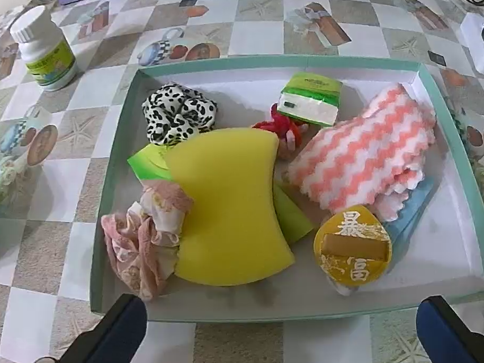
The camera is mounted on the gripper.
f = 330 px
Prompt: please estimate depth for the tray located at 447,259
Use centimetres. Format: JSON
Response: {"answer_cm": 23.2}

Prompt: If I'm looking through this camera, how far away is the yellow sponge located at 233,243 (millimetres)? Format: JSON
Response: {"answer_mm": 193}

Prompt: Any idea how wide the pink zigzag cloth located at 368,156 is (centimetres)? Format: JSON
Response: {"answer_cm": 7.4}

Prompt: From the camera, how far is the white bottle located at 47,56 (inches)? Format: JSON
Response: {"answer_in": 10.7}

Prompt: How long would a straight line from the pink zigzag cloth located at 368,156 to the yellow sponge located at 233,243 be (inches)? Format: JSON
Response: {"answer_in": 4.2}

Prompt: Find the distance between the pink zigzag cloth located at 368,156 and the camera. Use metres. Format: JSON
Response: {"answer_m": 0.214}

